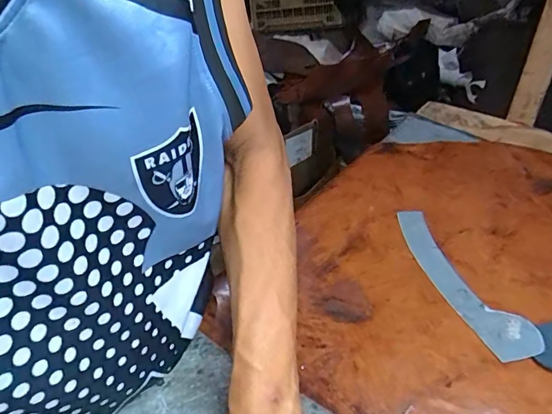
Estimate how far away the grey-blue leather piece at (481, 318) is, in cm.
47.3
